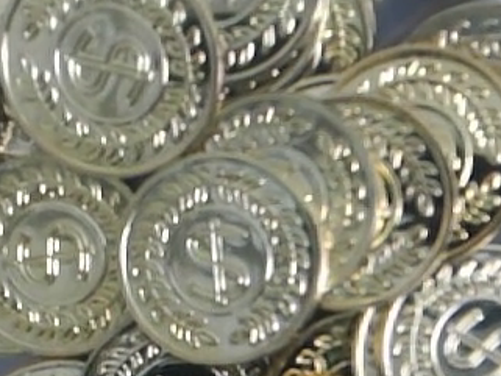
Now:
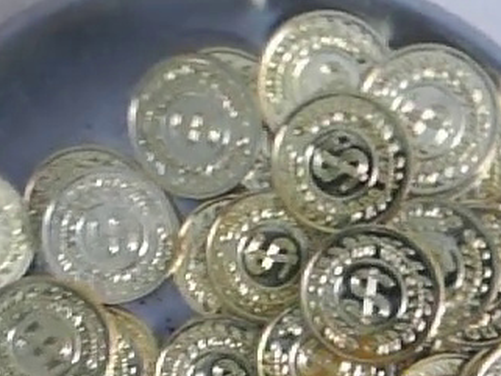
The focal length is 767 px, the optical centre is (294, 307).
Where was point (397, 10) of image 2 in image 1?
out of view
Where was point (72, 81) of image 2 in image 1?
out of view
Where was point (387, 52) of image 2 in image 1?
out of view
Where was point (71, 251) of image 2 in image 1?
out of view
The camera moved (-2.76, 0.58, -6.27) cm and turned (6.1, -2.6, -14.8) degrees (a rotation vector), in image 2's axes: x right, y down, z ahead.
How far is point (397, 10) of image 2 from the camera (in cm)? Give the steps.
Match in image 1: out of view, so can't triangulate
Depth by eye ≈ 18.2 cm
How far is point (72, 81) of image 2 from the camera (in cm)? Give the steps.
Match in image 1: out of view, so can't triangulate
Depth by eye ≈ 19.0 cm
